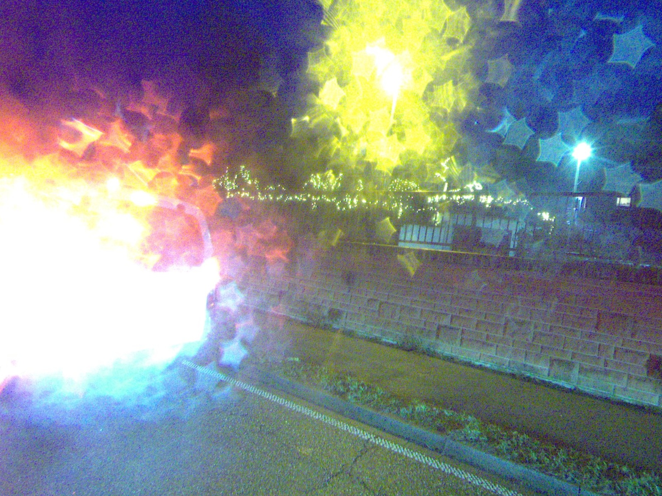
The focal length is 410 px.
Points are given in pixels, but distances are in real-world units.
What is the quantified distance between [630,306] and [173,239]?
5693 millimetres

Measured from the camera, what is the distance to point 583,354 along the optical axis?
18.0ft

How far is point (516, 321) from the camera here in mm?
5990

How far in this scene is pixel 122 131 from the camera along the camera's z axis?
3427mm

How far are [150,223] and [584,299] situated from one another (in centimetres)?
556

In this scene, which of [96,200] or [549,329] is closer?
[96,200]

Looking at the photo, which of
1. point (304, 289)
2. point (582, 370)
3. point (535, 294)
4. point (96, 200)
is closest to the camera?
point (96, 200)

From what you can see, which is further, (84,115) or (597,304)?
(597,304)

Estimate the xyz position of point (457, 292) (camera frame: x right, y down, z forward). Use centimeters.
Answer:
(208, 71, 660)

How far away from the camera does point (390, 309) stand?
723cm

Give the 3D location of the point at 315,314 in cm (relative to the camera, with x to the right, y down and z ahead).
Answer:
(-30, 128, 809)

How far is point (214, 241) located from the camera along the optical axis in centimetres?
424

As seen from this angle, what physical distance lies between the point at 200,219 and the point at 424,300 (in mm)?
4132

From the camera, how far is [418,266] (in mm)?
7044

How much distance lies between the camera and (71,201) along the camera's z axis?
3202mm

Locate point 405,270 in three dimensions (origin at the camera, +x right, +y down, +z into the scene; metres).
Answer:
(1.32, 0.38, 7.16)

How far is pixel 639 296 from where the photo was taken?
5205 millimetres

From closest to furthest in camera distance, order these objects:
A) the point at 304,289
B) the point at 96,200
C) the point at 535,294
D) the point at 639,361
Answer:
the point at 96,200
the point at 639,361
the point at 535,294
the point at 304,289

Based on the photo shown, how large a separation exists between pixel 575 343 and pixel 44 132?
21.1 ft

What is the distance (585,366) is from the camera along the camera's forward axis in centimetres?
545

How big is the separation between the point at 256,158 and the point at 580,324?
18.9m

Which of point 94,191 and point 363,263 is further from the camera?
point 363,263

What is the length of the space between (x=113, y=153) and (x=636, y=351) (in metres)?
6.39
